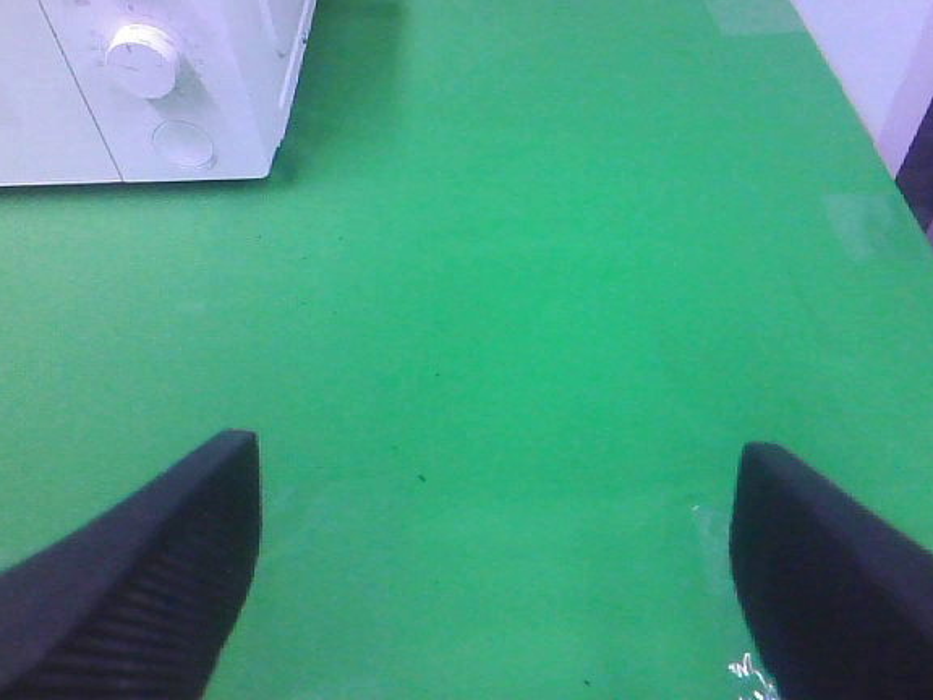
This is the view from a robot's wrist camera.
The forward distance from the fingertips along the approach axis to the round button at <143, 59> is 34.6 centimetres.
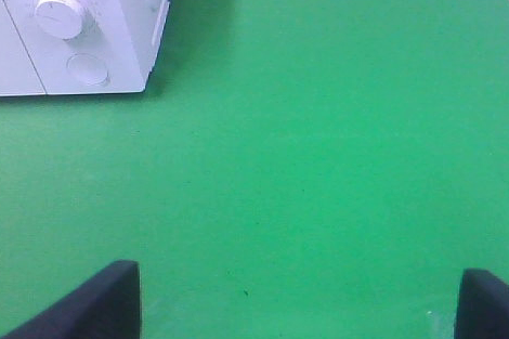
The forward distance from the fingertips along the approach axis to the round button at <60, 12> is 34.6 centimetres.
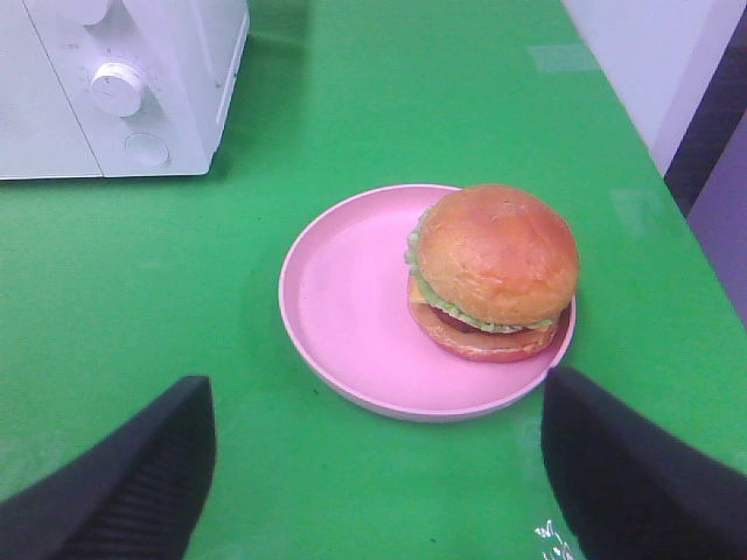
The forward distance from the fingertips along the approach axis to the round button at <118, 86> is 34.6 centimetres.
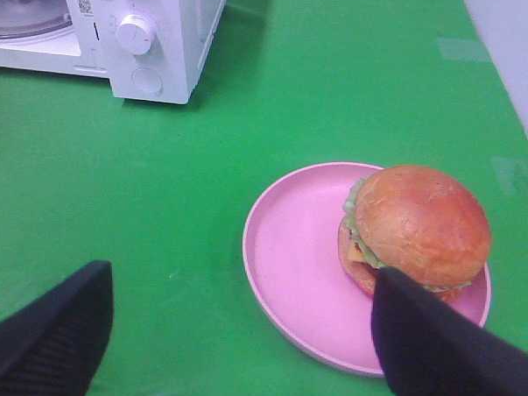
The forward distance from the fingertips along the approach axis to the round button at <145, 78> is 40.5 centimetres.
